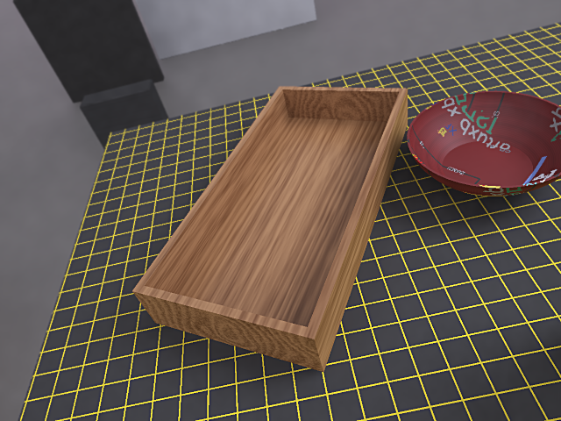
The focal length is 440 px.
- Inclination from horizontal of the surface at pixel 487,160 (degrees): 0
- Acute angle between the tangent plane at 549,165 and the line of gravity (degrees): 48
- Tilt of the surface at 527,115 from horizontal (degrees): 51
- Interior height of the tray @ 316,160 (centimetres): 2.4
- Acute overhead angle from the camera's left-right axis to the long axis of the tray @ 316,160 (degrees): 68
